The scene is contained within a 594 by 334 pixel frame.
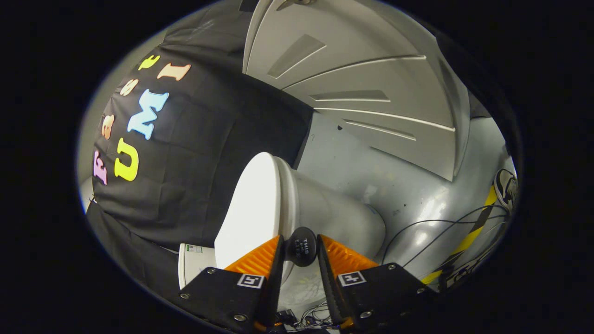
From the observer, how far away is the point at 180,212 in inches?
30.68

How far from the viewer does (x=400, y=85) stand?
10.0 centimetres

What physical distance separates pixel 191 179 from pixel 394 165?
108.1 centimetres

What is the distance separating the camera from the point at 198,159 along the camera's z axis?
2.611 feet

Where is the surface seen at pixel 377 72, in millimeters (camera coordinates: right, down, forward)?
(74, -113, 101)

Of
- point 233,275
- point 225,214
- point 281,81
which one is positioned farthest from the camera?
point 225,214

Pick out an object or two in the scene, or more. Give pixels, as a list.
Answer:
- rounded grey-white bowl (338, 218)
- round black knob (300, 250)
- toilet (297, 204)

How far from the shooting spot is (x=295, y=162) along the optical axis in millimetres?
1102

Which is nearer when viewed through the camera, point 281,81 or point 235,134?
point 281,81

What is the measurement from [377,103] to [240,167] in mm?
909

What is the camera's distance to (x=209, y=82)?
0.699 meters

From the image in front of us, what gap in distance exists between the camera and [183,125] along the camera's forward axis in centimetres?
70.0

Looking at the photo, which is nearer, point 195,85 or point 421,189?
point 421,189

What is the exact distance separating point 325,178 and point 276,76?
57.6 centimetres

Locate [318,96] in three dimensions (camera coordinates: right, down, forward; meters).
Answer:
(0.037, -0.185, 0.279)

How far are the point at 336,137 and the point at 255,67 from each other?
0.618 m

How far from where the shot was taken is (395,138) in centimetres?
27.2

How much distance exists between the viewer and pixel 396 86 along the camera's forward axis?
0.105m
